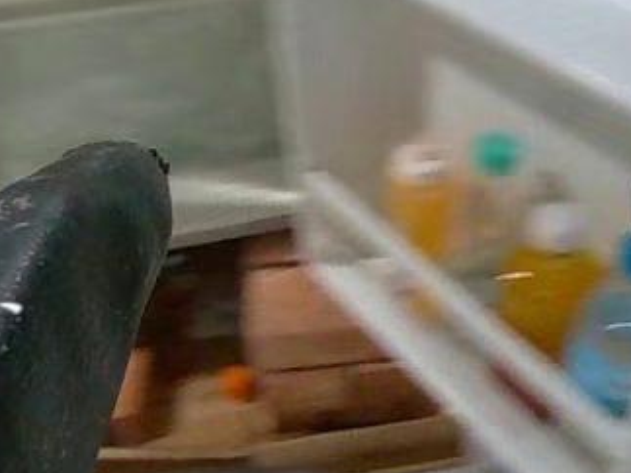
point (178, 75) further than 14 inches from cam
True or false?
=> true
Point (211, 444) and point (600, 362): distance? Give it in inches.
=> 22.6
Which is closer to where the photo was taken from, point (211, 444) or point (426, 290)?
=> point (426, 290)
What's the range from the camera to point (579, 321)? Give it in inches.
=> 18.5
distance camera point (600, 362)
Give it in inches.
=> 17.9
